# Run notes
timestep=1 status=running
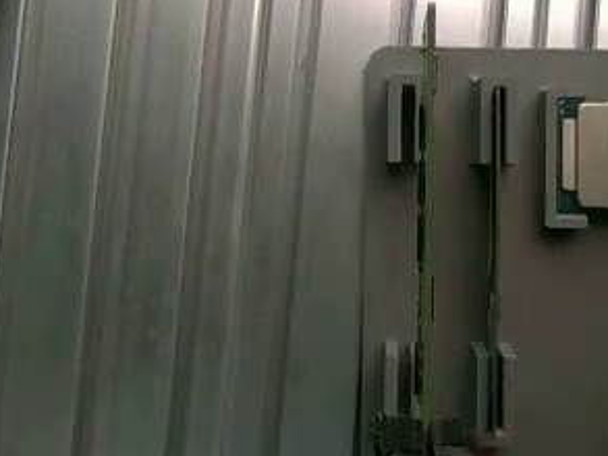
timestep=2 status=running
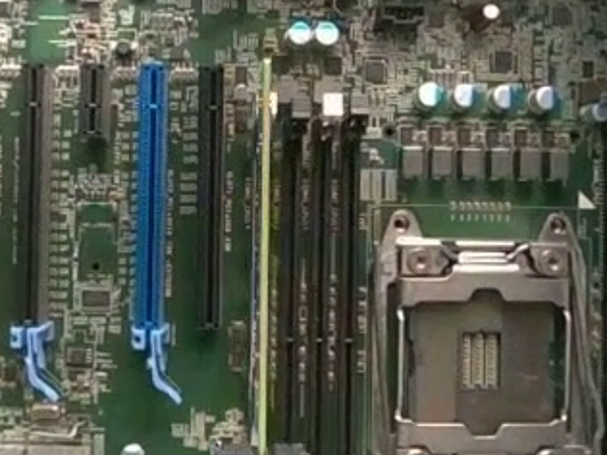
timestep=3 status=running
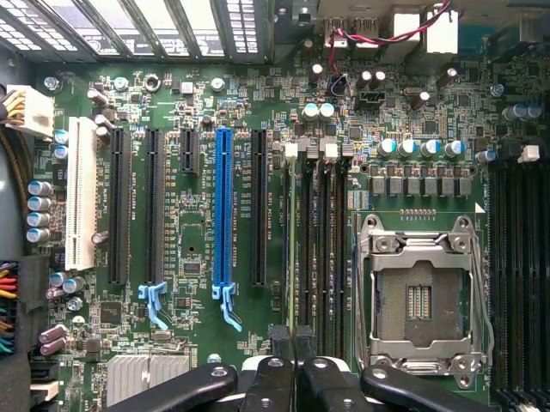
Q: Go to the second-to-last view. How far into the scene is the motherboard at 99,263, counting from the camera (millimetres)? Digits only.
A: 261
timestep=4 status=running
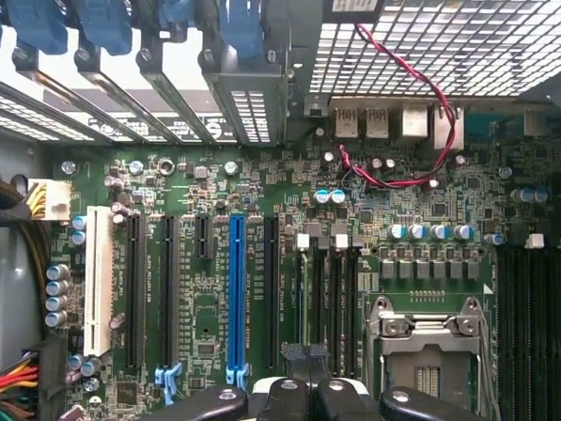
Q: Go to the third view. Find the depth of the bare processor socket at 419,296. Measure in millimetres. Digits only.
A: 199
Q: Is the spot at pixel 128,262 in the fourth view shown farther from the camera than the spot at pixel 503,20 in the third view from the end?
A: no
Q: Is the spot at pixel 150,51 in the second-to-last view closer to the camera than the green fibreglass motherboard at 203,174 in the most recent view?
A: yes
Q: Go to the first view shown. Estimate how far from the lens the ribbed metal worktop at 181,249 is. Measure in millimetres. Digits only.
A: 358
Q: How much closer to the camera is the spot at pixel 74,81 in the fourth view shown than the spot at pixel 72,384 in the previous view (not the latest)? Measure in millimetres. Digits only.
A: 62
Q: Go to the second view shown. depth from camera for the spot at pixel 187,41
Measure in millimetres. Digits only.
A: 263
